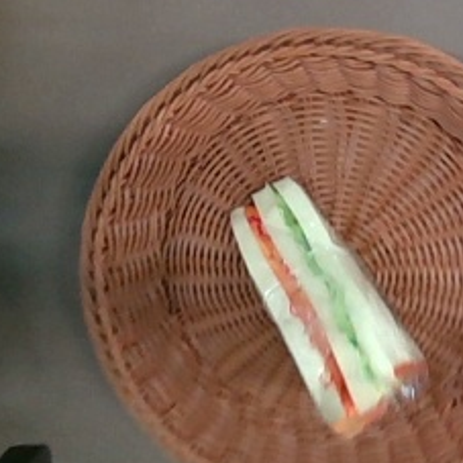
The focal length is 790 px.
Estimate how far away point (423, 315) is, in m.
0.494
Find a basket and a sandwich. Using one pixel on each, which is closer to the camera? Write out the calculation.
Basket: at (437, 182), depth ≈ 47.5 cm
Sandwich: at (359, 366), depth ≈ 39.6 cm
Comparison: 39.6 < 47.5
Closer to the camera: sandwich
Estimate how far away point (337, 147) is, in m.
0.476
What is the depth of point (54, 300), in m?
0.528
